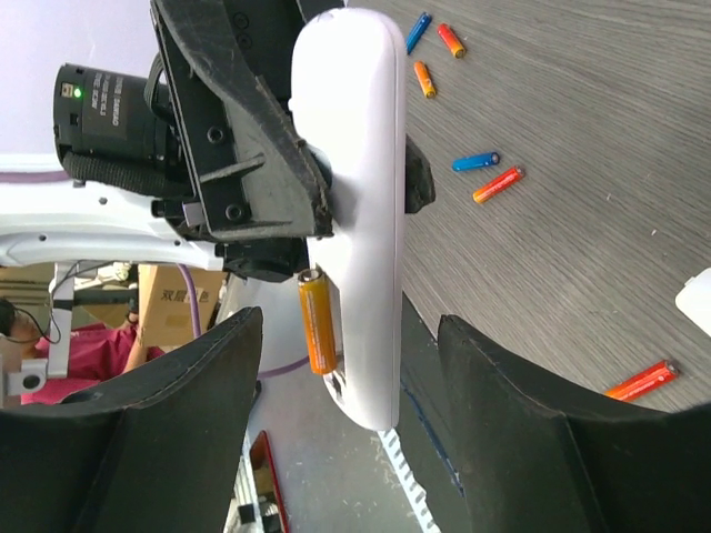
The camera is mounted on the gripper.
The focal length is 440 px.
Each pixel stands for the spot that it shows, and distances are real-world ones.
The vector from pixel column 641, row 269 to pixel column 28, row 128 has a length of 0.711 m.
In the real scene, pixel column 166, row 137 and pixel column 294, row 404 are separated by 0.451 m, point to point.
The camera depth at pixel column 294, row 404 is 0.599 m.
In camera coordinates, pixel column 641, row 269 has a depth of 0.242 m.
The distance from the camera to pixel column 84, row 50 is 0.550 m.
